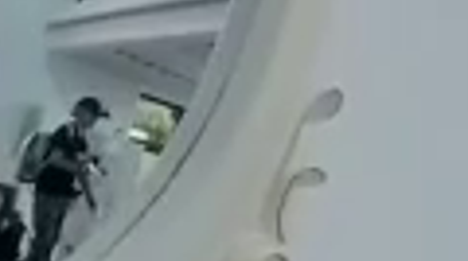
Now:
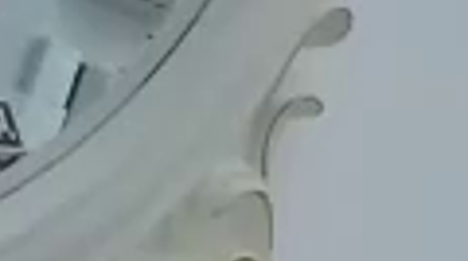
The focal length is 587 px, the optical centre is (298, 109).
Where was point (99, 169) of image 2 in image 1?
[140, 254]
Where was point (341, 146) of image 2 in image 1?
[343, 204]
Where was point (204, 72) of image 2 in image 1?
[221, 160]
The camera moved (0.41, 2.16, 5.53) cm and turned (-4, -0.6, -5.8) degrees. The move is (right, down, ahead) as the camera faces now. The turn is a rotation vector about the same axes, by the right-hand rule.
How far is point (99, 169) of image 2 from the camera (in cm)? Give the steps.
Same point in image 1: (140, 254)
Lens distortion: too large to triangulate
Depth by eye ≈ 27.2 cm
